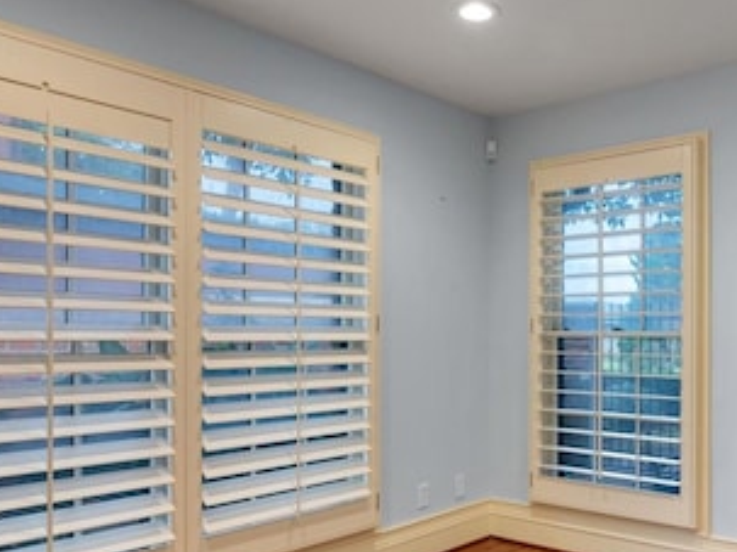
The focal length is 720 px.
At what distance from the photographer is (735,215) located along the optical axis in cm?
315

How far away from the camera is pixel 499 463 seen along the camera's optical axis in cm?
410

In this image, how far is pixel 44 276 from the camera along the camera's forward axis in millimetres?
2633

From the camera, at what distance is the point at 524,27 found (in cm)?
308

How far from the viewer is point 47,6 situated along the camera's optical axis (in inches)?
110

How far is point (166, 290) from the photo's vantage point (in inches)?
115

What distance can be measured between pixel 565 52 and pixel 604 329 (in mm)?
1366

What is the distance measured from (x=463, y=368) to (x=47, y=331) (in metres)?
2.13

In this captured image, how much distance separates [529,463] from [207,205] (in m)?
2.18

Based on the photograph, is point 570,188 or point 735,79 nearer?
point 735,79

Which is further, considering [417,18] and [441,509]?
[441,509]

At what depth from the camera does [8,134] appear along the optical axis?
8.56 ft

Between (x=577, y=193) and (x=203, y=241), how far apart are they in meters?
1.94

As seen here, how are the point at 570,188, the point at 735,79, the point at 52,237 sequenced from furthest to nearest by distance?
the point at 570,188 > the point at 735,79 > the point at 52,237

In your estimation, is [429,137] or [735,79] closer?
[735,79]

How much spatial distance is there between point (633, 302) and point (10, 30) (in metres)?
2.71

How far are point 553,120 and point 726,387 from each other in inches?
69.9

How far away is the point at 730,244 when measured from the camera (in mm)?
3157

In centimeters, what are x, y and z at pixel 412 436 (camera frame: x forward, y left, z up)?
(374, -24, -84)

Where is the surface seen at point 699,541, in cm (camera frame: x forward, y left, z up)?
(313, -158, -128)

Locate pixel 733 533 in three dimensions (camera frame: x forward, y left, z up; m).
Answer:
(3.02, -1.70, -1.21)

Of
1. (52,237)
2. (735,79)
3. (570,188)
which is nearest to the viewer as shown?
(52,237)

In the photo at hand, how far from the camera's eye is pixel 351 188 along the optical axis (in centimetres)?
356
